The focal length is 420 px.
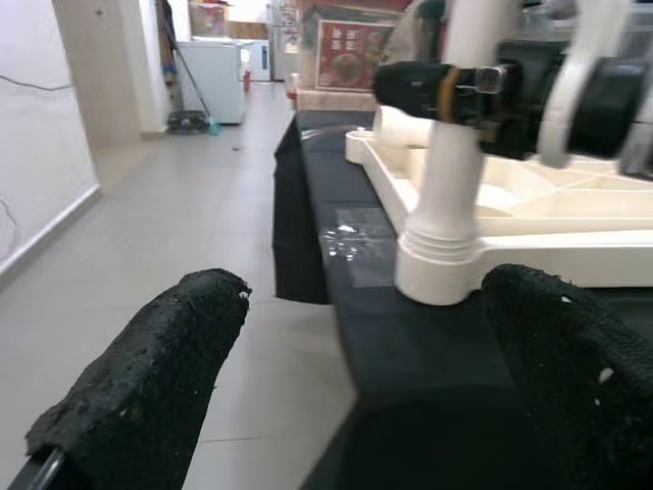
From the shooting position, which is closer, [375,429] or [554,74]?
[554,74]

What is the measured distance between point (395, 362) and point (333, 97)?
103.1cm

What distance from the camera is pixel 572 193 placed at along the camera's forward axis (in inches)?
17.43

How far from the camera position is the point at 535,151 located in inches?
8.31

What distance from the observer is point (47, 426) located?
5.6 cm

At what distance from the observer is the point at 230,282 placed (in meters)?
0.10

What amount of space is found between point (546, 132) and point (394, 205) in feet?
0.74

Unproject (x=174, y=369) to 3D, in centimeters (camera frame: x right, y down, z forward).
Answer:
(-2.5, 2.0, 6.8)

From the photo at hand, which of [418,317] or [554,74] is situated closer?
[554,74]

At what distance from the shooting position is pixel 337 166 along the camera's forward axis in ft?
1.93

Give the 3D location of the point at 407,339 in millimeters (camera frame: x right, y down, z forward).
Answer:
(53, 63, 282)

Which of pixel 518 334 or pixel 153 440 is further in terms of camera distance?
pixel 518 334

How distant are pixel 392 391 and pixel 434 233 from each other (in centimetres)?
10.5

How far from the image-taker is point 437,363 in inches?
10.47

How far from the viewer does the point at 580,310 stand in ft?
0.24

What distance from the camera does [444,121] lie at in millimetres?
235

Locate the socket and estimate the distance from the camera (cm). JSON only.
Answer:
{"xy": [438, 256], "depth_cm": 28.3}

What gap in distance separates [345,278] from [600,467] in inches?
11.06
